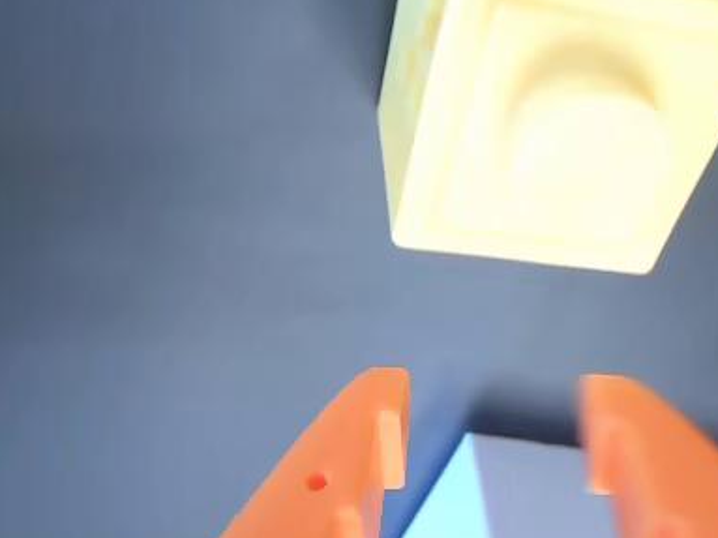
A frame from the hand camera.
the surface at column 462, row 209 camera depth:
127 mm.
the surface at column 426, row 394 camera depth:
250 mm.
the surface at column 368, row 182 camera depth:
188 mm.
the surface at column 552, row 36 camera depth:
108 mm.
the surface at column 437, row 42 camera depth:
110 mm.
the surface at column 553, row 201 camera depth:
124 mm.
